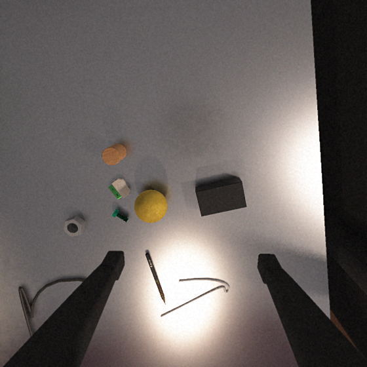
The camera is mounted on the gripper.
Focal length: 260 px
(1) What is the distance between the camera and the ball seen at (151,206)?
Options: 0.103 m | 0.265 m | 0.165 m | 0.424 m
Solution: 0.424 m
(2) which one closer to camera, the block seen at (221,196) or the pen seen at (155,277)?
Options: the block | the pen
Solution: the block
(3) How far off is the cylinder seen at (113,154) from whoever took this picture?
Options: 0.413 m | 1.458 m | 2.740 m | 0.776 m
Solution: 0.413 m
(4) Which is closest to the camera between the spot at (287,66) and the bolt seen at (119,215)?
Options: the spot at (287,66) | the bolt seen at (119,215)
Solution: the spot at (287,66)
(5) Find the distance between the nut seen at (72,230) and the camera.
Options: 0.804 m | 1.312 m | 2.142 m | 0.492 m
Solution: 0.492 m
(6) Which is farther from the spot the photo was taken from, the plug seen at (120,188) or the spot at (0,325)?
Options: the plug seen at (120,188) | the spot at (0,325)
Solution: the spot at (0,325)
